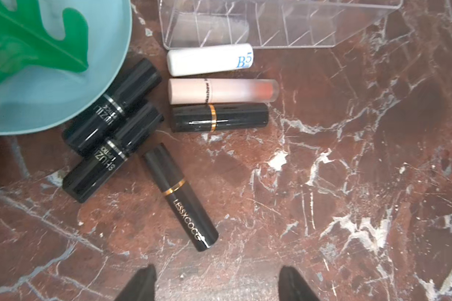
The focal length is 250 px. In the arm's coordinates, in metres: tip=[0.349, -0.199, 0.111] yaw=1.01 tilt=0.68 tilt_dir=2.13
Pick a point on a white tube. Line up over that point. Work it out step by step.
White tube: at (210, 59)
Spot straight below the gripper: (172, 227)
Error right in the picture ~ 0.023 m
Error up in the picture ~ 0.121 m
Picture right, in the arm's axes = (cos(yaw), sin(yaw)) = (cos(1.01), sin(1.01)) = (0.532, 0.847)
Picture up, in the arm's axes = (-sin(yaw), cos(yaw)) = (-0.847, 0.532)
Move = error right * picture right + error up * picture up = 0.023 * (0.532, 0.847) + 0.121 * (-0.847, 0.532) = (-0.090, 0.084) m
Target = tip + move = (0.349, -0.199) + (-0.090, 0.084) = (0.259, -0.115) m
Length of the move = sqrt((-0.090)**2 + 0.084**2) = 0.123 m
Lined up to begin with (within 0.02 m)? 0.123 >= 0.02, so no
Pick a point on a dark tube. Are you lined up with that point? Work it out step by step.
Dark tube: at (181, 197)
Spot straight below the gripper: (172, 227)
Error right in the picture ~ 0.003 m
Error up in the picture ~ 0.022 m
Picture right, in the arm's axes = (cos(yaw), sin(yaw)) = (cos(1.01), sin(1.01)) = (0.532, 0.847)
Picture up, in the arm's axes = (-sin(yaw), cos(yaw)) = (-0.847, 0.532)
Move = error right * picture right + error up * picture up = 0.003 * (0.532, 0.847) + 0.022 * (-0.847, 0.532) = (-0.017, 0.014) m
Target = tip + move = (0.349, -0.199) + (-0.017, 0.014) = (0.332, -0.185) m
Length of the move = sqrt((-0.017)**2 + 0.014**2) = 0.022 m
Lined up (within 0.02 m)? 0.022 >= 0.02, so no
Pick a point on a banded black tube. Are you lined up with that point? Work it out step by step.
Banded black tube: at (219, 117)
Spot straight below the gripper: (172, 227)
Error right in the picture ~ 0.031 m
Error up in the picture ~ 0.079 m
Picture right, in the arm's axes = (cos(yaw), sin(yaw)) = (cos(1.01), sin(1.01)) = (0.532, 0.847)
Picture up, in the arm's axes = (-sin(yaw), cos(yaw)) = (-0.847, 0.532)
Move = error right * picture right + error up * picture up = 0.031 * (0.532, 0.847) + 0.079 * (-0.847, 0.532) = (-0.050, 0.068) m
Target = tip + move = (0.349, -0.199) + (-0.050, 0.068) = (0.299, -0.131) m
Length of the move = sqrt((-0.050)**2 + 0.068**2) = 0.084 m
Lined up (within 0.02 m)? 0.084 >= 0.02, so no
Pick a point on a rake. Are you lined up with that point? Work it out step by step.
Rake: at (24, 32)
Spot straight below the gripper: (172, 227)
Error right in the picture ~ -0.100 m
Error up in the picture ~ 0.121 m
Picture right, in the arm's axes = (cos(yaw), sin(yaw)) = (cos(1.01), sin(1.01)) = (0.532, 0.847)
Picture up, in the arm's axes = (-sin(yaw), cos(yaw)) = (-0.847, 0.532)
Move = error right * picture right + error up * picture up = -0.100 * (0.532, 0.847) + 0.121 * (-0.847, 0.532) = (-0.156, -0.020) m
Target = tip + move = (0.349, -0.199) + (-0.156, -0.020) = (0.193, -0.219) m
Length of the move = sqrt((-0.156)**2 + (-0.020)**2) = 0.157 m
Lined up (within 0.02 m)? 0.157 >= 0.02, so no
